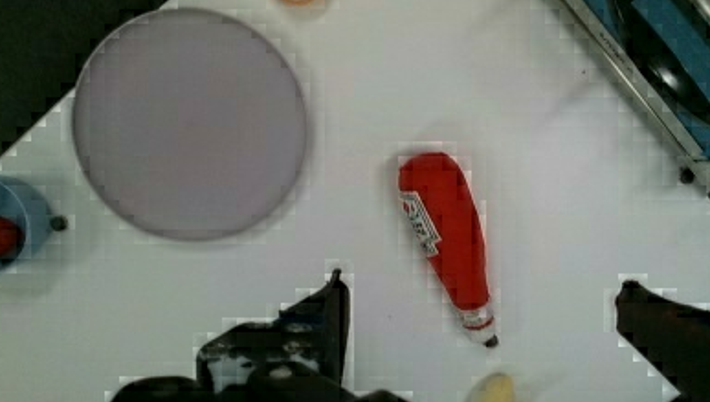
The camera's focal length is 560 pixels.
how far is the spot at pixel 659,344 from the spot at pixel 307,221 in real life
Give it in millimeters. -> 483
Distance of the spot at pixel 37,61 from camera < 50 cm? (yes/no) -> No
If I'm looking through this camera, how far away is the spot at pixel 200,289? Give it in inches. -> 24.3
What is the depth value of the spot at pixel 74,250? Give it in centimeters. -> 62.2
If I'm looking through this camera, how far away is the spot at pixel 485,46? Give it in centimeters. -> 60.5
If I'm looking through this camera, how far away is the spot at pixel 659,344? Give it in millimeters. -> 147
